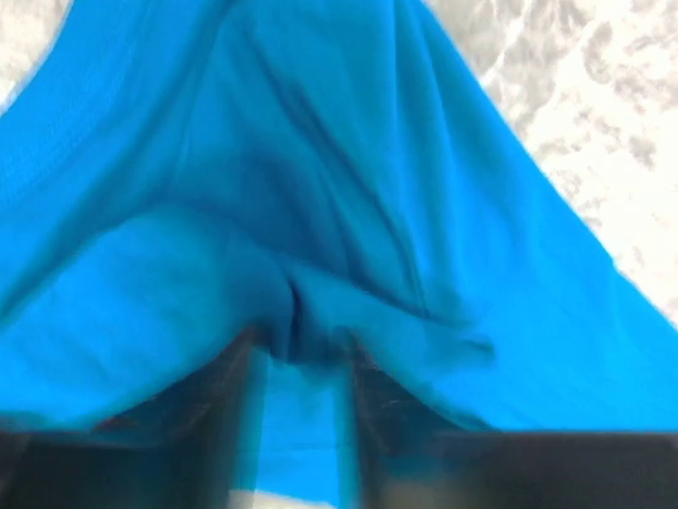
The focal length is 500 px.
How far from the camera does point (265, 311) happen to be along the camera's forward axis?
20.6 centimetres

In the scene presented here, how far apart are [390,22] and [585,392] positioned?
25.2 cm

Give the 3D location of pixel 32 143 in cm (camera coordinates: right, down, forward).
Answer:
(-10.5, -3.8, 16.5)

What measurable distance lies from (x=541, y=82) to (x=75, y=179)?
0.193 meters

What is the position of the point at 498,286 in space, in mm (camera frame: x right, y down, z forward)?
(78, 16, 247)

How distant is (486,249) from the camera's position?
23.6 cm

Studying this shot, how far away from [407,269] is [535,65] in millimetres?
102

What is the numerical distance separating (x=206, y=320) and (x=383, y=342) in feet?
0.279

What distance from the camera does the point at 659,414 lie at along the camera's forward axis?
1.127 feet

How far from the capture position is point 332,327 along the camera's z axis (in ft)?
0.730

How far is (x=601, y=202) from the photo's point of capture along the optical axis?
0.257 m

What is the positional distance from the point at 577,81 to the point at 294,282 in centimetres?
15.2

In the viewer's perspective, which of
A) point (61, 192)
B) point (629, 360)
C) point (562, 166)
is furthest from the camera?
point (629, 360)

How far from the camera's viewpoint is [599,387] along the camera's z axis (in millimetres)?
312

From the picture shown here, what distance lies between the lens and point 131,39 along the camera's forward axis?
0.162 meters

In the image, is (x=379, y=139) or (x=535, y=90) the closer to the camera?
(x=379, y=139)

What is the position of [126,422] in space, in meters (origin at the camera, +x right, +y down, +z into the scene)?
(-0.033, 0.026, 0.074)

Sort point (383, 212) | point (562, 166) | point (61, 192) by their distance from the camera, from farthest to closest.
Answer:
point (562, 166), point (383, 212), point (61, 192)

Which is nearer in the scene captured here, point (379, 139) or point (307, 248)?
point (379, 139)

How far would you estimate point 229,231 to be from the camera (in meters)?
0.201

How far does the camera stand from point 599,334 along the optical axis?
288 millimetres

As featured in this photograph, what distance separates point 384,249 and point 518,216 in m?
0.066

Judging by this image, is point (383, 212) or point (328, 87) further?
point (383, 212)
